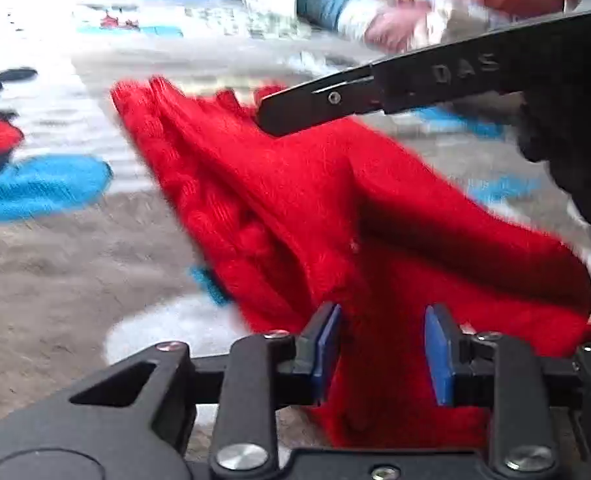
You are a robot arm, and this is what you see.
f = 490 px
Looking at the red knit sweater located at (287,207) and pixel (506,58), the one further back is the red knit sweater located at (287,207).
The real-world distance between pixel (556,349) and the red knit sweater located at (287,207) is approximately 155mm.
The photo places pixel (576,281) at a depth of 243mm.
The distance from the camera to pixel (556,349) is 215mm.
